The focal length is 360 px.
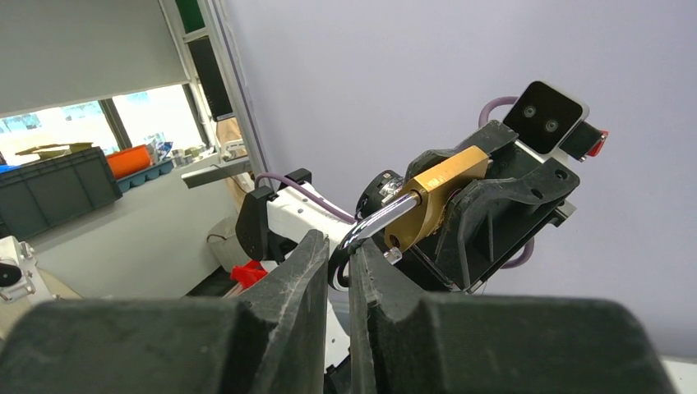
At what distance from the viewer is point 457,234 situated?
0.523 ft

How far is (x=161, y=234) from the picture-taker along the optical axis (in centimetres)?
249.3

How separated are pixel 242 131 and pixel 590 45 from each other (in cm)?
65.2

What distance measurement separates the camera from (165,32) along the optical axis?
9.423 ft

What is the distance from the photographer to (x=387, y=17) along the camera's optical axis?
580mm

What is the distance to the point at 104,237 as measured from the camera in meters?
2.157

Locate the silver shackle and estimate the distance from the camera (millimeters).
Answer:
(382, 220), 141 millimeters

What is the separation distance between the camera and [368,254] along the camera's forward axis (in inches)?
4.47

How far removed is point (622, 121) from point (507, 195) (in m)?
0.490

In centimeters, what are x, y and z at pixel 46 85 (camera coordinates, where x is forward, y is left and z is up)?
(215.4, 183.5, 67.9)

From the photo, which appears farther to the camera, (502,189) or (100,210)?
(100,210)

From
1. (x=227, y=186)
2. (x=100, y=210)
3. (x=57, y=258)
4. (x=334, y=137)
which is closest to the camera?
(x=334, y=137)

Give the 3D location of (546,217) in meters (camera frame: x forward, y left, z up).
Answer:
(0.219, -0.125, -0.014)

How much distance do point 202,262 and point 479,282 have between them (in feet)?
9.488

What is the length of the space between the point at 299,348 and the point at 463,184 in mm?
112

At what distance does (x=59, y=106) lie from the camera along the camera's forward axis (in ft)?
7.263

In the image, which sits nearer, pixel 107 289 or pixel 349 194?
pixel 349 194

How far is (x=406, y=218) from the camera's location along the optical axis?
0.157 metres
